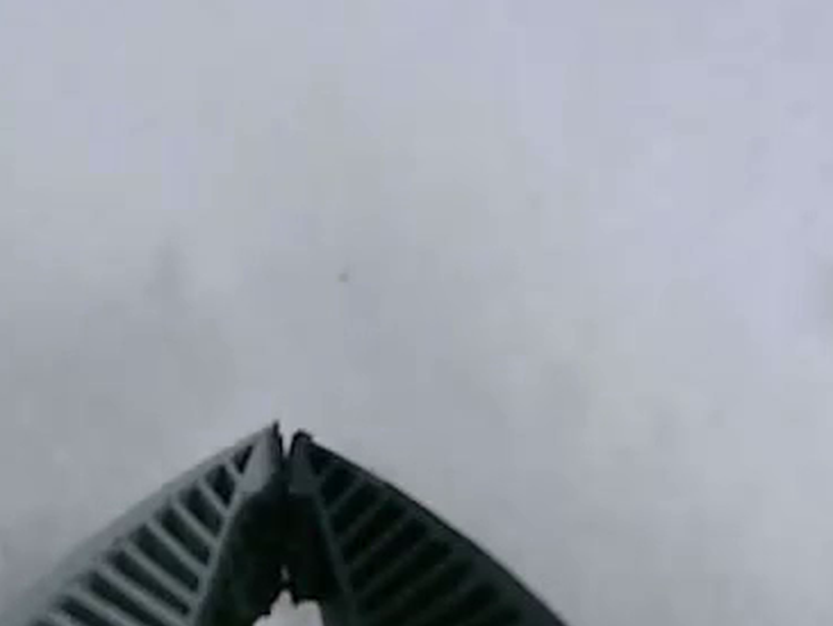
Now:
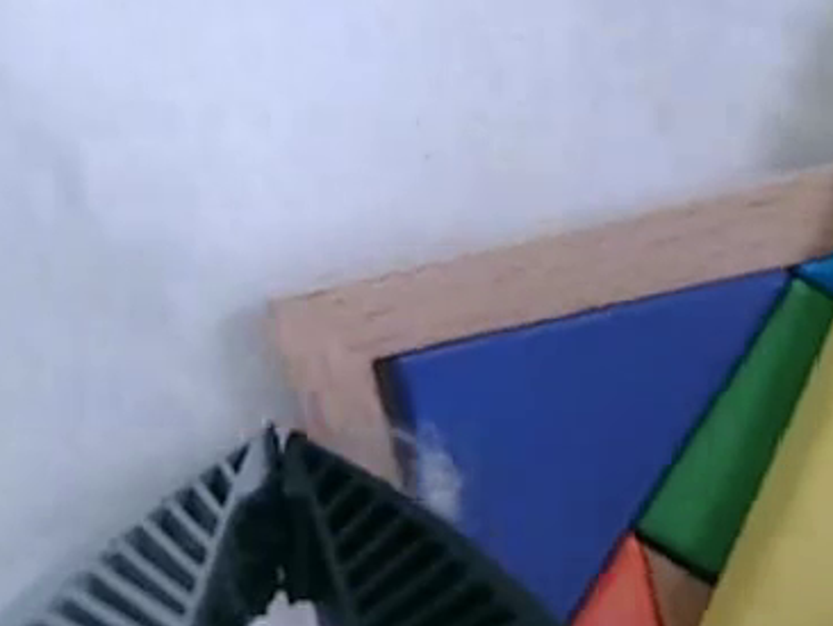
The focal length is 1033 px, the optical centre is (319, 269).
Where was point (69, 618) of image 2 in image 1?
on the gripper
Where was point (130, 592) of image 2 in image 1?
on the gripper
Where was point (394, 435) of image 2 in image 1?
out of view
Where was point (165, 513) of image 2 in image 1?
on the gripper
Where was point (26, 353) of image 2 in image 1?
out of view
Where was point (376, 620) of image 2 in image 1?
on the gripper
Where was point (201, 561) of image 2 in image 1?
on the gripper
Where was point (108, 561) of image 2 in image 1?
on the gripper
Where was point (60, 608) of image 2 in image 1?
on the gripper
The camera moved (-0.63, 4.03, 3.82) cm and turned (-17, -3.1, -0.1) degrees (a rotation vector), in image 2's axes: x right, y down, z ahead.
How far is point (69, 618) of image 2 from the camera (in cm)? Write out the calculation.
Match in image 1: it moves with the camera, so can't triangulate
Depth by eye: about 9.7 cm
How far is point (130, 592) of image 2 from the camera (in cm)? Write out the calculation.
Match in image 1: it moves with the camera, so can't triangulate
Depth by eye: about 9.8 cm
